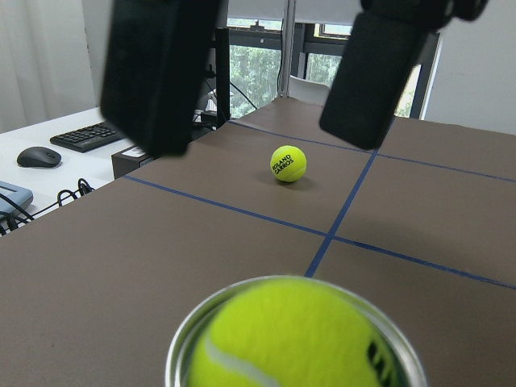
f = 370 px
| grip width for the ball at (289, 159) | 6.8cm |
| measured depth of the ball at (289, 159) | 68.3cm |
